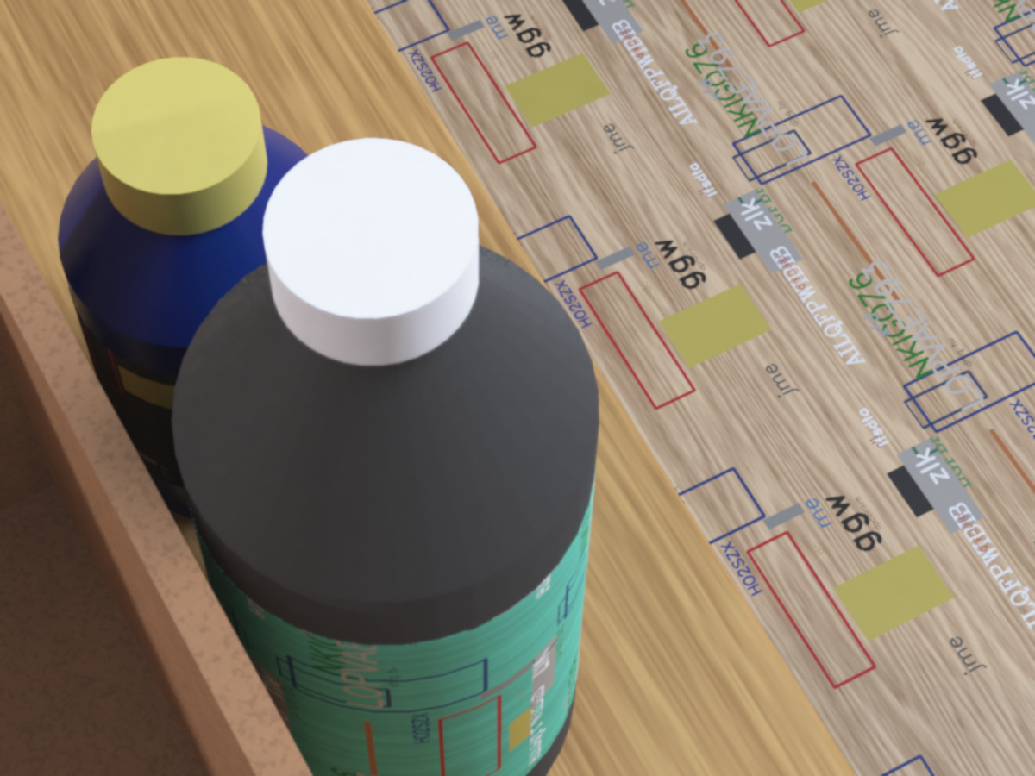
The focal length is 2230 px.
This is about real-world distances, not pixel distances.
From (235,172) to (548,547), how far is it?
0.093 metres

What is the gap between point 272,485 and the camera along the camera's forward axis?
33.6 cm

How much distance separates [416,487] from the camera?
1.088ft

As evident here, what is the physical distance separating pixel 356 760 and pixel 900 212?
0.984 meters

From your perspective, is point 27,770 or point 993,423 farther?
point 993,423

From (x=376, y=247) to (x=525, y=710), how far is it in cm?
12.5

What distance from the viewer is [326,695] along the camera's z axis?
0.379 meters

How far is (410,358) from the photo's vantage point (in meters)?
0.316

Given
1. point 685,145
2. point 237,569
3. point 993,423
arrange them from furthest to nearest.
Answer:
point 685,145 > point 993,423 > point 237,569

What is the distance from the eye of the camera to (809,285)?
4.307ft

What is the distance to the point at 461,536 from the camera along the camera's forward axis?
338 mm

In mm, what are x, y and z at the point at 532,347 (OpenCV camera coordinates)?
(2, -6, 343)

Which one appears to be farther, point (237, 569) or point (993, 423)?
point (993, 423)

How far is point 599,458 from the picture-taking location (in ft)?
1.602

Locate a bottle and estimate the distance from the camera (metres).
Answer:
[395,474], 0.330 metres

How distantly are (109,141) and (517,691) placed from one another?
0.397ft

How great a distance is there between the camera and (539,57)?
139.3cm

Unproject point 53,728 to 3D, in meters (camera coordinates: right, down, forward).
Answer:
(-0.094, 0.069, 0.453)
